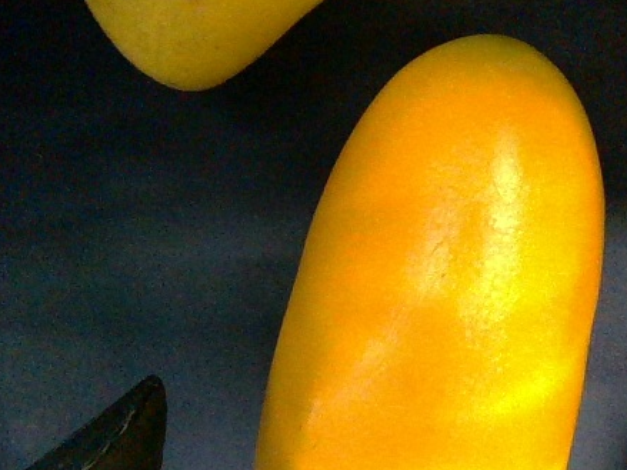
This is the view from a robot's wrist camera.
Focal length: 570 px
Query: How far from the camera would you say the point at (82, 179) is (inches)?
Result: 5.7
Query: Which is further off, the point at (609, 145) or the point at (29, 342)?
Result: point at (29, 342)
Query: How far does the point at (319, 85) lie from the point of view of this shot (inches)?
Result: 5.3
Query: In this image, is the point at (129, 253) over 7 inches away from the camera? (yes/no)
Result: no
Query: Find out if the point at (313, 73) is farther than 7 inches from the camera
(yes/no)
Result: no
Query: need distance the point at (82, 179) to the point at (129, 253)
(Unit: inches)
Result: 0.9
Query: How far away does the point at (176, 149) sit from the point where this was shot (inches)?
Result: 5.5
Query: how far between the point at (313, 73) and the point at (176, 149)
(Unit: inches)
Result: 1.5
